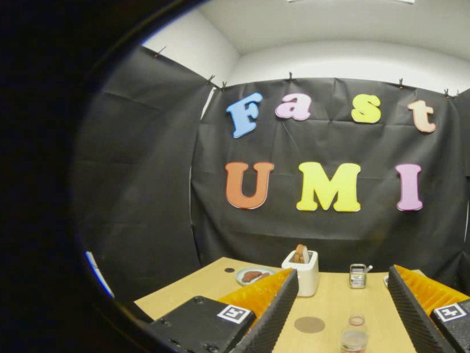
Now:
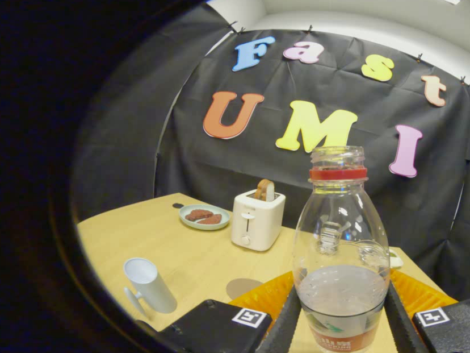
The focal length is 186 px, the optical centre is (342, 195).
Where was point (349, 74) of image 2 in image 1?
[342, 123]
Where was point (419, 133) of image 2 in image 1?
[417, 167]
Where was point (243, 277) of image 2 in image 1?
[304, 316]
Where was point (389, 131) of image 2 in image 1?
[390, 172]
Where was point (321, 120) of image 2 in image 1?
[329, 177]
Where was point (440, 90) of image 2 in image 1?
[428, 114]
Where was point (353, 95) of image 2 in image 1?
[351, 145]
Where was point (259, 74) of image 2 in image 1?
[261, 139]
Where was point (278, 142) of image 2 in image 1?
[298, 206]
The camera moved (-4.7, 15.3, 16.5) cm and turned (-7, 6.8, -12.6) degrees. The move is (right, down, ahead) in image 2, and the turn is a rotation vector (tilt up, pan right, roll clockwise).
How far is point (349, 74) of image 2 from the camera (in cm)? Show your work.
Same point in image 1: (342, 123)
Lens distortion: too large to triangulate
Depth: about 84.9 cm
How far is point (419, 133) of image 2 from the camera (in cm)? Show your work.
Same point in image 1: (417, 167)
Lens distortion: too large to triangulate
Depth: about 91.2 cm
